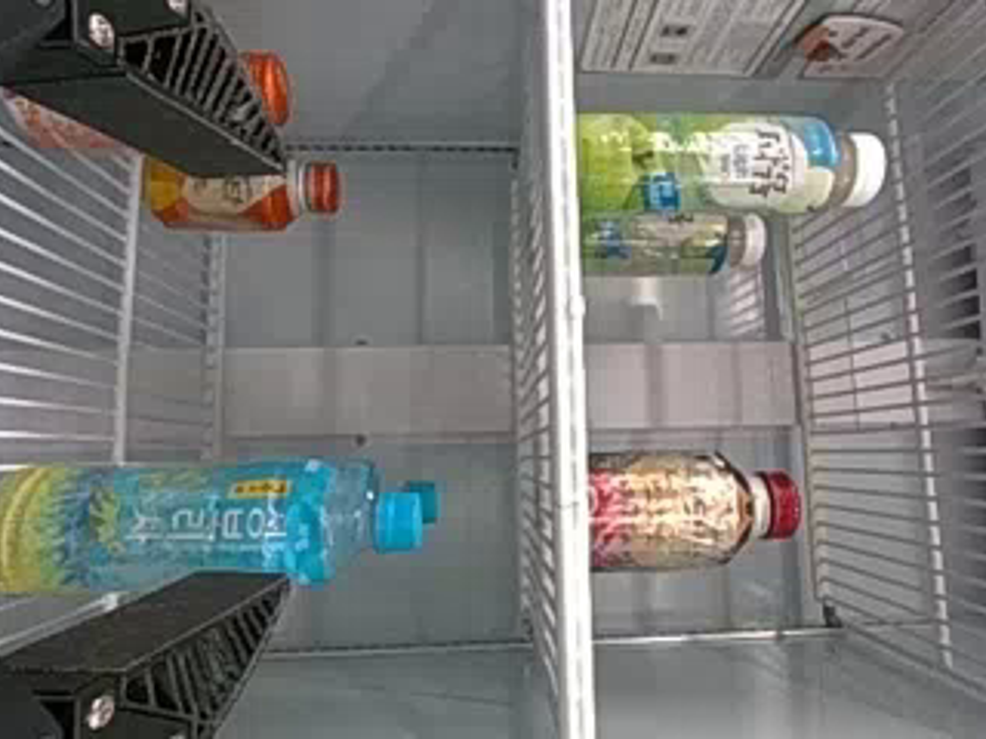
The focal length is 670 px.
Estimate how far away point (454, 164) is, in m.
0.672
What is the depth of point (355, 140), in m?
0.624
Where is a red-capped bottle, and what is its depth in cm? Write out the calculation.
Location: (670, 512)
Opposite edges: (694, 454), (694, 565)
Apparent size = 565 - 454 = 111 px
True size ≈ 5.9 cm
Distance = focal length × true size / apparent size = 670 × 5.9 / 111 = 35.6 cm
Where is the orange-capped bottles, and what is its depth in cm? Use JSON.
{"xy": [226, 201], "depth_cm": 46.9}
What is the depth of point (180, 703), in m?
0.129
